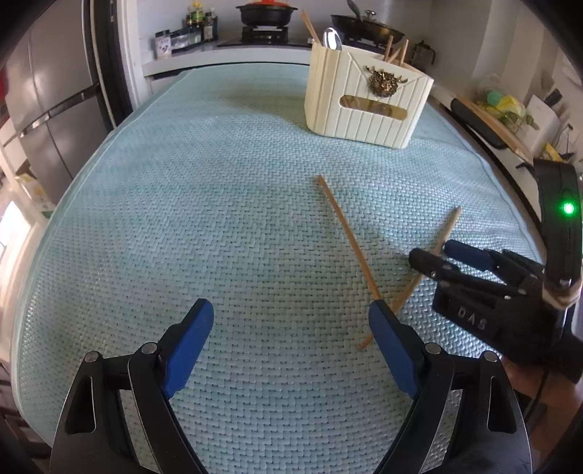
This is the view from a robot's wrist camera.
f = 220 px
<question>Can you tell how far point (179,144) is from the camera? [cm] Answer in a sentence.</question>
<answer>It's 25.9 cm away.</answer>
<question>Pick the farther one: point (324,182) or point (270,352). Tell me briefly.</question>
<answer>Farther: point (324,182)</answer>
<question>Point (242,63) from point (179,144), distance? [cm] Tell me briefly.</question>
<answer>Best guess: 50.0 cm.</answer>
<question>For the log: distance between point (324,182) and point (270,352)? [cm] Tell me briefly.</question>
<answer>Somewhere around 17.1 cm.</answer>
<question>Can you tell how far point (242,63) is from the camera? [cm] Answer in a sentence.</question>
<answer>The depth is 52.7 cm.</answer>
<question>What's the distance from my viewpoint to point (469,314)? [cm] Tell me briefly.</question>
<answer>Around 8.6 cm.</answer>
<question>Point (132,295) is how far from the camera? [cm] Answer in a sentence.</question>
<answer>It's roughly 14.3 cm from the lens.</answer>
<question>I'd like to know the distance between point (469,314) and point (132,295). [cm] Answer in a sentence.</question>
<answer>I get 22.7 cm.</answer>
